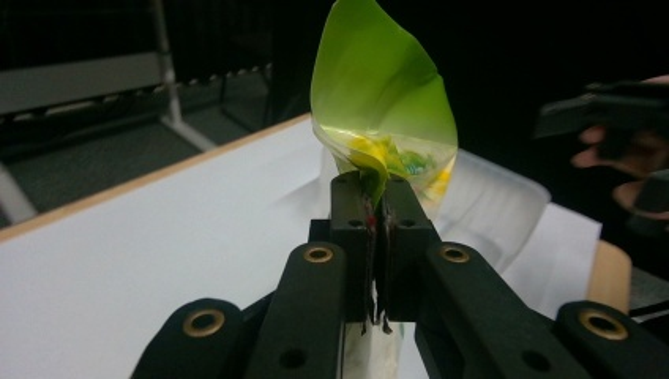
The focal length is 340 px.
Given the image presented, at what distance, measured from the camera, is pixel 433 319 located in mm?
73

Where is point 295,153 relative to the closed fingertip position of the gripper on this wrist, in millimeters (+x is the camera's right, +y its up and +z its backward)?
(-70, 62, -434)

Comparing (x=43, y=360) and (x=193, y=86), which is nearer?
(x=43, y=360)

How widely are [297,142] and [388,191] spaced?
1.623 feet

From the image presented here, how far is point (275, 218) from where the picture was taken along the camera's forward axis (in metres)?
0.422

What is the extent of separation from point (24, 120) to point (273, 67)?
1.329 m

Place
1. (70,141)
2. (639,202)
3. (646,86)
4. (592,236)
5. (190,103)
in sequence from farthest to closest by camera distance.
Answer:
1. (190,103)
2. (70,141)
3. (592,236)
4. (646,86)
5. (639,202)

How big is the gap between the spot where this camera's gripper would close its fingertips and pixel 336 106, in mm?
38

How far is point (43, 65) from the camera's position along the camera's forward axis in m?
1.347

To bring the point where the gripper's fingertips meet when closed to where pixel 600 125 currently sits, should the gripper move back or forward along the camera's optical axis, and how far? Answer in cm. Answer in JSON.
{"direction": "forward", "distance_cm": 13.2}

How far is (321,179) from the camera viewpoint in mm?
417

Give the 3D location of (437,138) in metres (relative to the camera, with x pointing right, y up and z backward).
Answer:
(0.042, 0.020, -0.137)

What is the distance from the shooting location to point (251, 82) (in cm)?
237.0

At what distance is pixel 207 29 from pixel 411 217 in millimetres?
2434

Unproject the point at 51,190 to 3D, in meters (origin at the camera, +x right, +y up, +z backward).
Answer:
(-1.126, -0.005, -1.354)

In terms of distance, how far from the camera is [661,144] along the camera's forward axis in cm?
25.2

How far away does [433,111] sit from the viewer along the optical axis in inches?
5.49

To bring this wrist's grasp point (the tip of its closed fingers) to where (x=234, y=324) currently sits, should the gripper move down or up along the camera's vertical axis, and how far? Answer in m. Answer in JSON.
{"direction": "down", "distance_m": 0.016}

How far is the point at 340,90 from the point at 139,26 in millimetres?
1879

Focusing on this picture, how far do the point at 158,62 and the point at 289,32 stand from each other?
2.204 feet

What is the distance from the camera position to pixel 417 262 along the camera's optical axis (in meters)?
0.077

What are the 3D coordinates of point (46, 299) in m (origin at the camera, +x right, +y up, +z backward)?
(-0.257, -0.099, -0.304)

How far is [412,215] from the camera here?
0.082 metres

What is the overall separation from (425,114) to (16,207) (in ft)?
5.348

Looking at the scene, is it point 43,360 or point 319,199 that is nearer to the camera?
point 43,360

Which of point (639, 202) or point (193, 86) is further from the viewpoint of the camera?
point (193, 86)

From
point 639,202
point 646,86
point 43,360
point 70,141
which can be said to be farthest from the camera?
point 70,141
